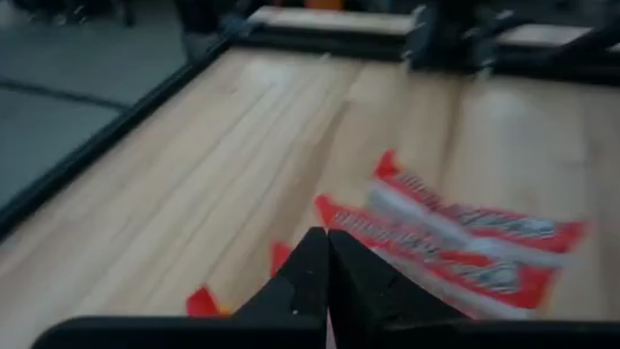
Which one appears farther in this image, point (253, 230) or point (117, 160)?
point (117, 160)

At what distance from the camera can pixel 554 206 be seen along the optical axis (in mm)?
363

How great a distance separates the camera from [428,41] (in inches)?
21.62

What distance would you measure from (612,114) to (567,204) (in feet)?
0.638

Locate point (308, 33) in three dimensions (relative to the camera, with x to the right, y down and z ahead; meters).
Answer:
(-0.003, -0.252, 0.675)

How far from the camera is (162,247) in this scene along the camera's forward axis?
341mm

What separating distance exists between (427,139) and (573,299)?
219mm

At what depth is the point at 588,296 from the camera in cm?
29.3

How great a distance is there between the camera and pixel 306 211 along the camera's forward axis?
37.0cm

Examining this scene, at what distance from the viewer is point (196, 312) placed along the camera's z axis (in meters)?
0.291

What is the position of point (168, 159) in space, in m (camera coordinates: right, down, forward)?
(-0.169, -0.018, 0.441)

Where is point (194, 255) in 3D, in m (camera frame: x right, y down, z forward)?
(-0.105, 0.073, 0.333)

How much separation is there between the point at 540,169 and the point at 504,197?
0.214ft

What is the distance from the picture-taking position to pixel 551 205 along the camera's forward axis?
1.196 ft

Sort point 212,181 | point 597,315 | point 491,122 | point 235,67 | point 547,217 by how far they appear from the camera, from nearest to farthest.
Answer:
1. point 597,315
2. point 547,217
3. point 212,181
4. point 491,122
5. point 235,67

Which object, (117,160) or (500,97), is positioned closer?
(117,160)

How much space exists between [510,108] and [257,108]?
330 mm

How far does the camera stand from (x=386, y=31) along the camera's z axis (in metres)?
0.661

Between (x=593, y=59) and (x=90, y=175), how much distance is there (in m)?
0.683

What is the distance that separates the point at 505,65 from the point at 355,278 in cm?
57.3

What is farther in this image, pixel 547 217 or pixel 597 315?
pixel 547 217

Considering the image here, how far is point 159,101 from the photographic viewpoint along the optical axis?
53.9 centimetres

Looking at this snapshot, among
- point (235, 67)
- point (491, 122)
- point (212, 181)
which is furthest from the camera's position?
point (235, 67)
